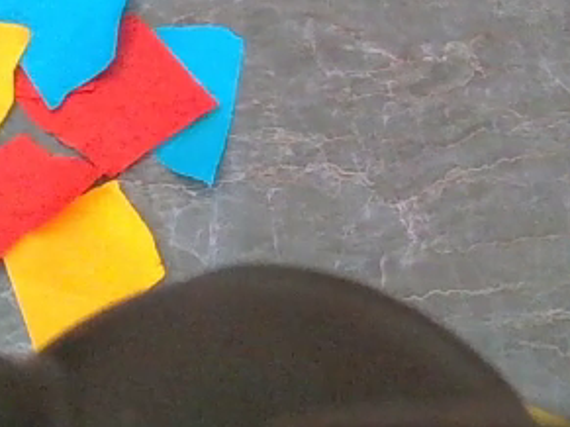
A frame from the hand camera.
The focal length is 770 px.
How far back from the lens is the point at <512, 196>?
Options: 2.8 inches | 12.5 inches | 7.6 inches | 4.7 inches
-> 12.5 inches
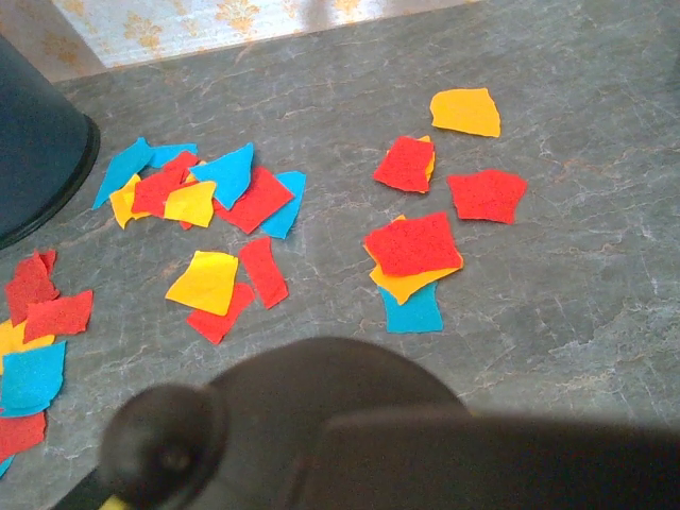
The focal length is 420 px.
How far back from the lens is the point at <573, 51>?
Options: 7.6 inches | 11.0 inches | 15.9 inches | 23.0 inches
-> 15.9 inches
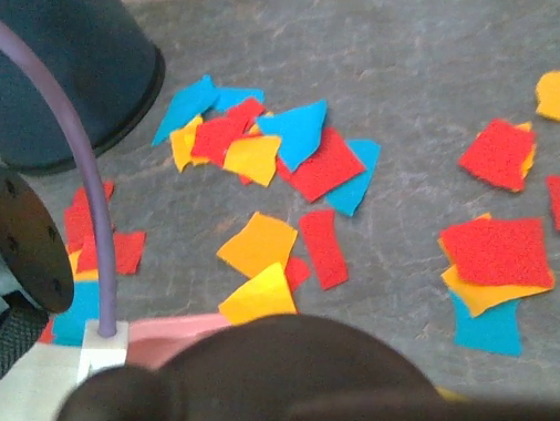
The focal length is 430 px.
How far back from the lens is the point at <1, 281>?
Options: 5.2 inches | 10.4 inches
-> 5.2 inches
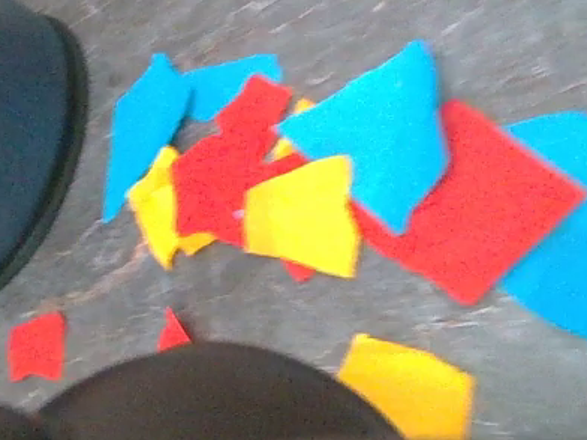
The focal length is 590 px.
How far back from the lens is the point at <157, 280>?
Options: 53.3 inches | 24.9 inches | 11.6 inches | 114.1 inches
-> 11.6 inches
